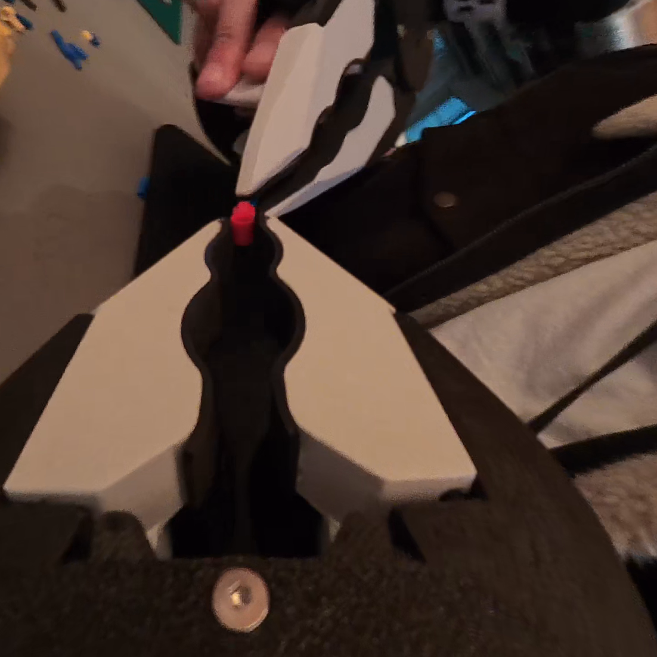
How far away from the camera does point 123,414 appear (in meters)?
0.072

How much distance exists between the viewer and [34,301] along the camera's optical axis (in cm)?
18.1

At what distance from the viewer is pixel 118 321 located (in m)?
0.088

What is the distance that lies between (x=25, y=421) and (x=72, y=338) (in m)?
0.019

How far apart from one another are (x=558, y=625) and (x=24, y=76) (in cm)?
34.0

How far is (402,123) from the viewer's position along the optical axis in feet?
0.757

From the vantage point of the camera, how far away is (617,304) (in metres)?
0.277

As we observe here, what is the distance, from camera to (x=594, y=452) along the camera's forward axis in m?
0.234

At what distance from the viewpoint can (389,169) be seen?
36.0 centimetres

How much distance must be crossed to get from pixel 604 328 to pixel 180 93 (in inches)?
19.44

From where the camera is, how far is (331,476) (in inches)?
2.86

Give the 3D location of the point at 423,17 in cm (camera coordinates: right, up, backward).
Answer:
(4.4, 15.1, -22.3)

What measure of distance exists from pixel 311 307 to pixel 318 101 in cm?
9.5

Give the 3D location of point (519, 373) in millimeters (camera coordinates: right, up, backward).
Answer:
(97, -21, -282)

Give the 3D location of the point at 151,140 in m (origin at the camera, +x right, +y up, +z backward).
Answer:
(-0.152, 0.161, -0.373)

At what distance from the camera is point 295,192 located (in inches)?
6.27
